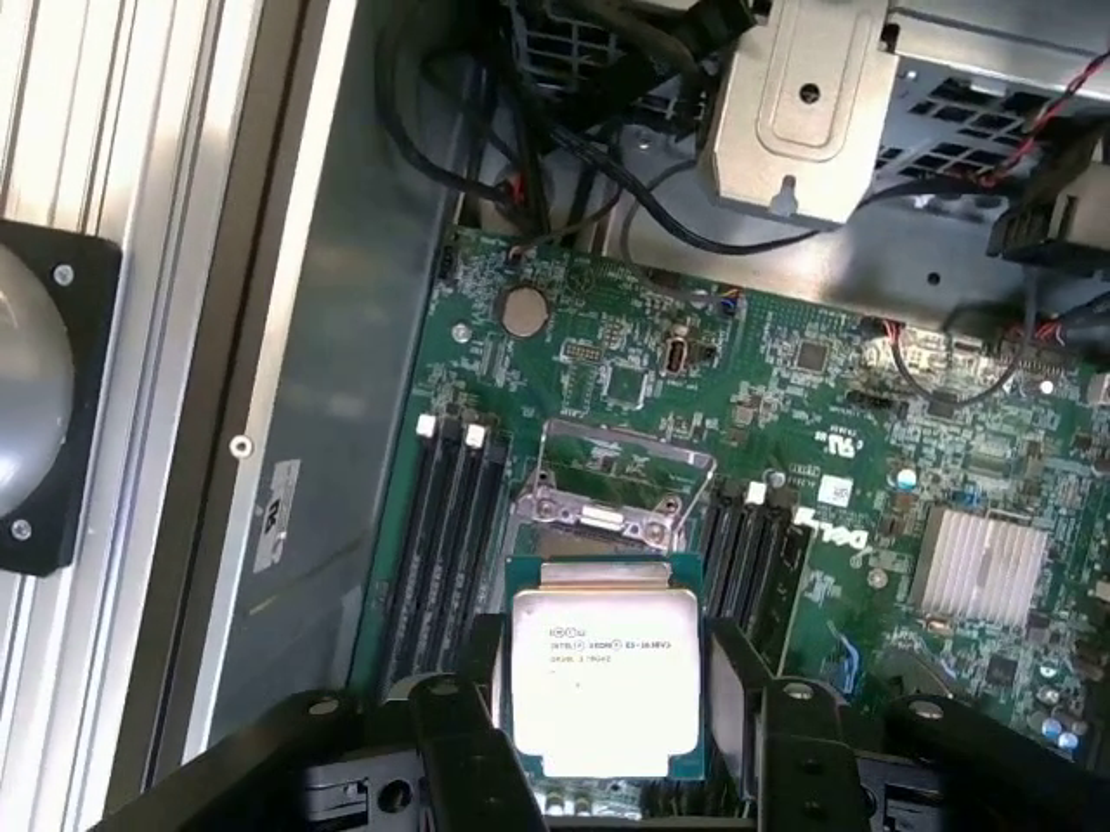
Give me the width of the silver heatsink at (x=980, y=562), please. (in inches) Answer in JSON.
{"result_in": 1.9}
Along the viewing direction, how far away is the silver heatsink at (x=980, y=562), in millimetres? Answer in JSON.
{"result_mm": 278}
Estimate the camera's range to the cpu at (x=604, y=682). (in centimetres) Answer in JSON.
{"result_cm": 13.9}
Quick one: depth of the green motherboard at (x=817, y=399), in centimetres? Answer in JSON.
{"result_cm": 28.8}
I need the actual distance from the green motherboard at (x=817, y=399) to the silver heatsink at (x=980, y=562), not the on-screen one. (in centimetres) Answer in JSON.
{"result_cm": 9.3}
